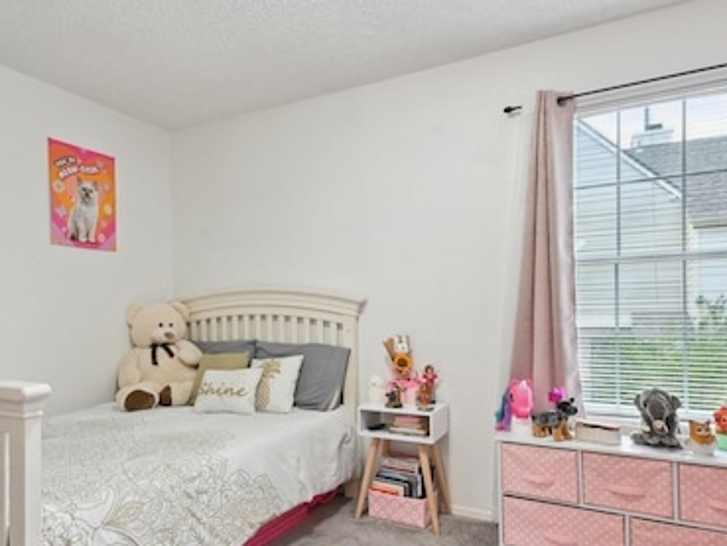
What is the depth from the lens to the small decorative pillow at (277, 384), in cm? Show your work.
Edges: (277, 356), (277, 413)
Physical size across the view ≈ 30.2 cm
Apparent size = 413 - 356 = 57 px
Focal length ≈ 530 px
Depth = focal length * physical size / apparent size = 530 * 30.2 / 57 = 280.8 cm
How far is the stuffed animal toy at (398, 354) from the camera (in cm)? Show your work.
Edges: (395, 334), (406, 379)
Physical size across the view ≈ 24.4 cm
Apparent size = sqrt((406 - 395)^2 + (379 - 334)^2) = 46 px
Depth = focal length * physical size / apparent size = 530 * 24.4 / 46 = 281.1 cm
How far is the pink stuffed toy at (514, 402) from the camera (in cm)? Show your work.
Edges: (511, 380), (511, 429)
Physical size across the view ≈ 21.6 cm
Apparent size = 429 - 380 = 49 px
Depth = focal length * physical size / apparent size = 530 * 21.6 / 49 = 233.6 cm
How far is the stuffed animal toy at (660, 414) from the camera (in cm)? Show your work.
Edges: (656, 387), (656, 447)
Physical size across the view ≈ 23.4 cm
Apparent size = 447 - 387 = 60 px
Depth = focal length * physical size / apparent size = 530 * 23.4 / 60 = 206.7 cm
